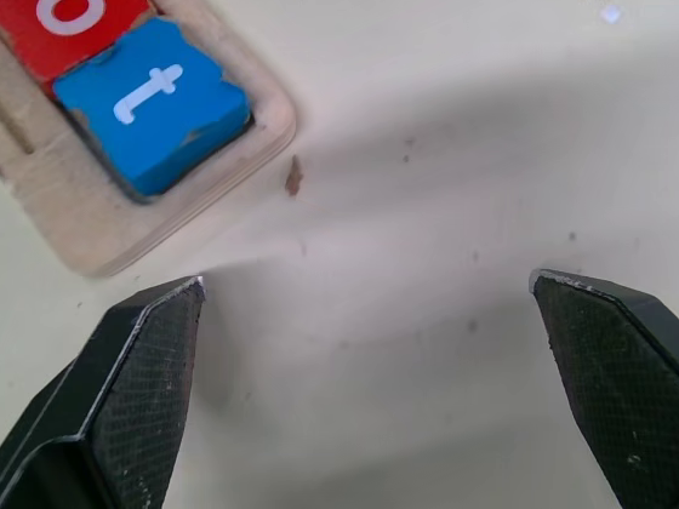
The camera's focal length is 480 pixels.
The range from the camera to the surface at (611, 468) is 3.0 inches.
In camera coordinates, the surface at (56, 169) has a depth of 4.1 inches.
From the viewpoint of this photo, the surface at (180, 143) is 4.0 inches away.
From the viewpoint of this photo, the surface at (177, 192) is 4.1 inches away.
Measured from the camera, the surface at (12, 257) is 4.0 inches away.
